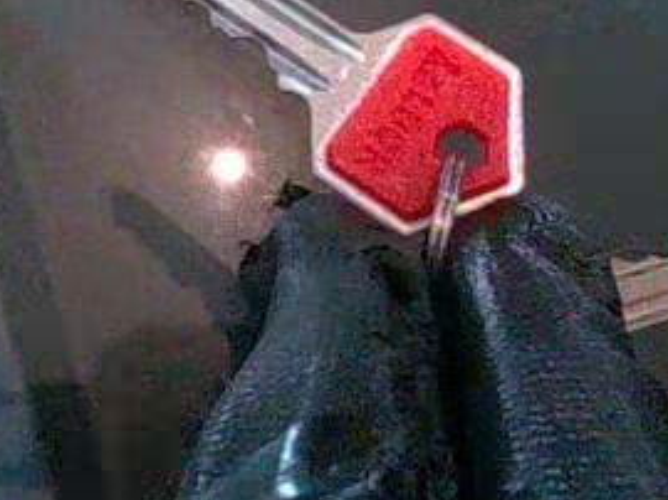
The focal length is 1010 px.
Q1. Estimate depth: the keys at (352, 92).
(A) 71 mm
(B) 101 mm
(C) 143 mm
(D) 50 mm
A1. (B) 101 mm

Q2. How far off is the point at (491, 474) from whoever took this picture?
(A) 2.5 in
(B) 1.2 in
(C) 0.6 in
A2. (A) 2.5 in

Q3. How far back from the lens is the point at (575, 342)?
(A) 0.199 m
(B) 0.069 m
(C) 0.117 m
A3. (B) 0.069 m

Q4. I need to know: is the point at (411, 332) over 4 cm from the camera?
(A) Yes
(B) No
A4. (A) Yes

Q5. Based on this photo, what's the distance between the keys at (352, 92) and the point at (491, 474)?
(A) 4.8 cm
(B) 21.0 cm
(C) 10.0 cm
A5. (A) 4.8 cm

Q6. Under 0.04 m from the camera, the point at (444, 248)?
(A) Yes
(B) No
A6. (B) No

